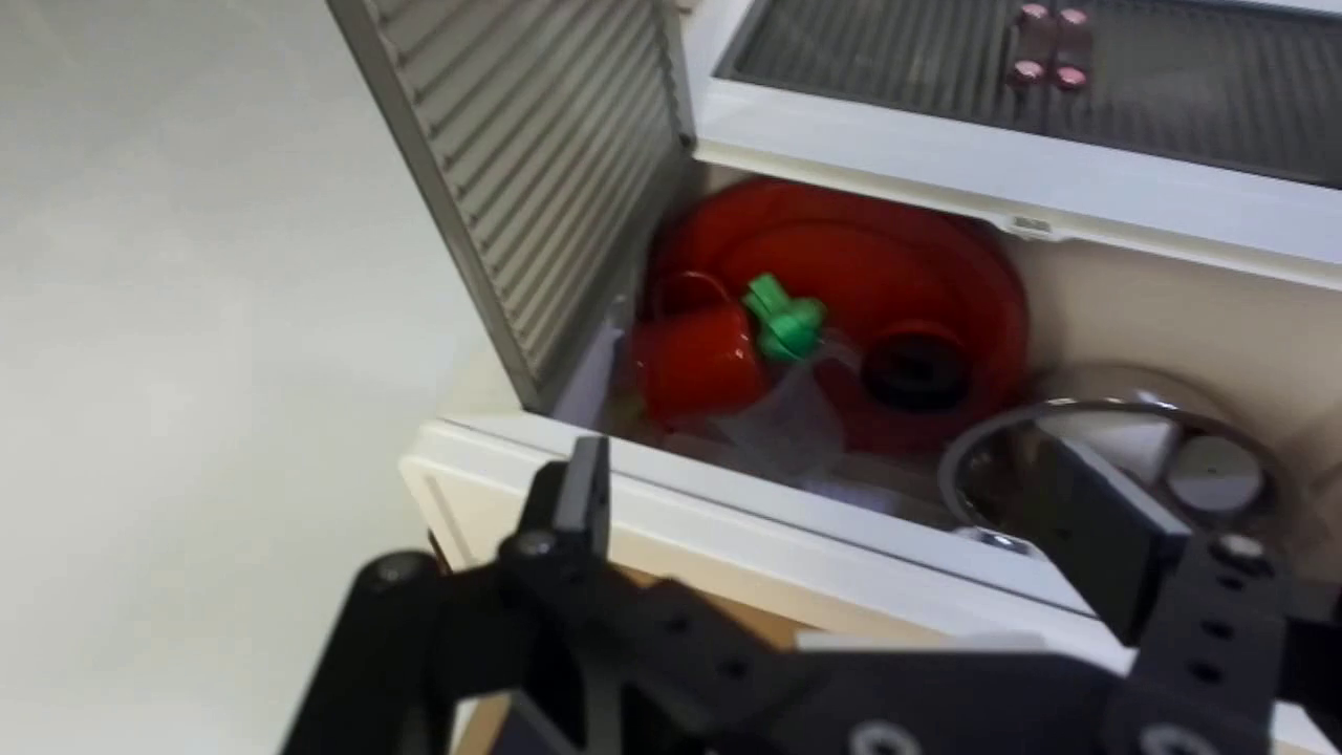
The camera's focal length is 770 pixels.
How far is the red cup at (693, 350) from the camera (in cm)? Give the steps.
Physical size ~ 10.3 cm
Edges: (672, 276), (712, 415)
Size in the image = sqrt((712 - 672)**2 + (415 - 276)**2) = 145 px
Depth = focal length * physical size / size in the image = 770 * 10.3 / 145 = 54.7 cm
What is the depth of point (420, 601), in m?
0.10
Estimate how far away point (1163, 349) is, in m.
0.50
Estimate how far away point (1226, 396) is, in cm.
51.2
